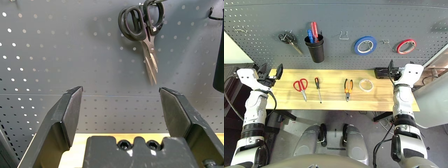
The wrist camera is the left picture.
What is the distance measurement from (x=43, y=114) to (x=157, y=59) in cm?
28.5

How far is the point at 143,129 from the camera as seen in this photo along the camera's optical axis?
366 mm

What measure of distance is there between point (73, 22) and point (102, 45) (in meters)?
0.060

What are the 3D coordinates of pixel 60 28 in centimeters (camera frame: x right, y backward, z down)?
(-8.5, -23.0, -9.3)

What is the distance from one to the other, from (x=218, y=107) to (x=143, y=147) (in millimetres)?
386

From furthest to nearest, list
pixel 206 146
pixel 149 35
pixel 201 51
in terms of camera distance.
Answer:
pixel 201 51, pixel 149 35, pixel 206 146

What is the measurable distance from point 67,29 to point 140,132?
1.005 ft

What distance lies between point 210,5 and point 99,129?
342mm

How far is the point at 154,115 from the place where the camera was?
342 mm

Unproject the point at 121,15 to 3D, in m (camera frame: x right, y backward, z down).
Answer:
(0.014, -0.198, -0.099)

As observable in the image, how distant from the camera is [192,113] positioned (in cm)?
8.2

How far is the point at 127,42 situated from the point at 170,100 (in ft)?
0.559

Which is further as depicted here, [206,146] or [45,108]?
[45,108]

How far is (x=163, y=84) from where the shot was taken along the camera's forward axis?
296mm

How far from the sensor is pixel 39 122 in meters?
0.335

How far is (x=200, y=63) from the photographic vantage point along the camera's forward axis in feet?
0.905

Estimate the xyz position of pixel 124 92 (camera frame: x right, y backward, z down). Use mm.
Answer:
(28, -302, 20)

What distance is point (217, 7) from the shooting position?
22.6cm

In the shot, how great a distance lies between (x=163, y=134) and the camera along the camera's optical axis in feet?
1.226

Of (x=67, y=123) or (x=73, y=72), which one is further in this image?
(x=73, y=72)

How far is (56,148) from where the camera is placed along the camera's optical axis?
0.258 feet

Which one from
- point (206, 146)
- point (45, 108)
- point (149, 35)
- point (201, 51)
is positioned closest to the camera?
point (206, 146)

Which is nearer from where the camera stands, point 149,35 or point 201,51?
point 149,35
